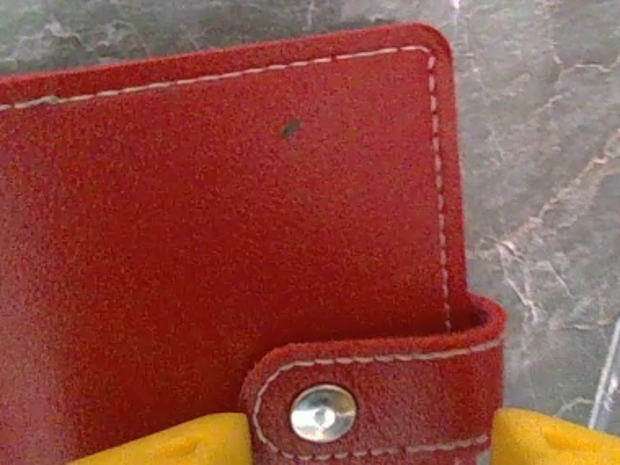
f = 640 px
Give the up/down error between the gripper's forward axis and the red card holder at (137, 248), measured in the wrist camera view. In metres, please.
up 0.031
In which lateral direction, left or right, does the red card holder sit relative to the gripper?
left
